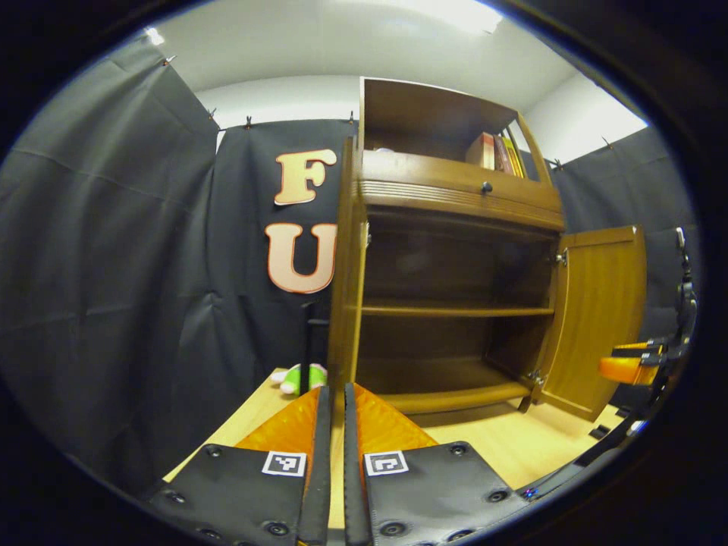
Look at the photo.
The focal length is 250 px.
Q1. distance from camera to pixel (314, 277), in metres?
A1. approximately 0.976 metres

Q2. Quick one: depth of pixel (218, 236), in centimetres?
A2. approximately 90.9 centimetres

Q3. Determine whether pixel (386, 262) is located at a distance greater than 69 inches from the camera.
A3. no

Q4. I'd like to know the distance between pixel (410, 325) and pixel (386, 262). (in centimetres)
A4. approximately 27.7 centimetres

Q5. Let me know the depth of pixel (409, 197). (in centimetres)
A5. approximately 49.7 centimetres

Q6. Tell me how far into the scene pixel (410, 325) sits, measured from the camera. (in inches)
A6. approximately 33.7 inches

